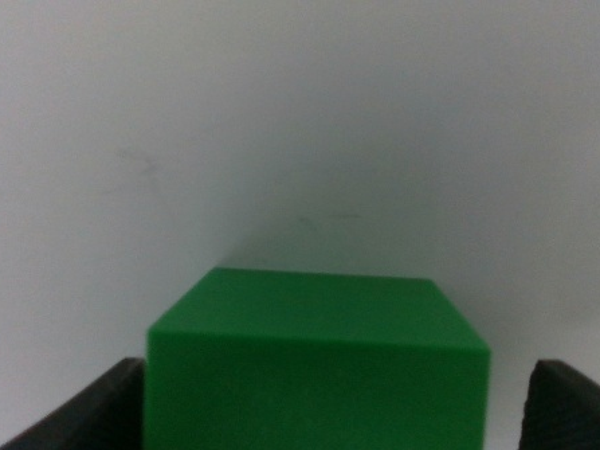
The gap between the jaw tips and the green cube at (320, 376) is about 0.034 m.
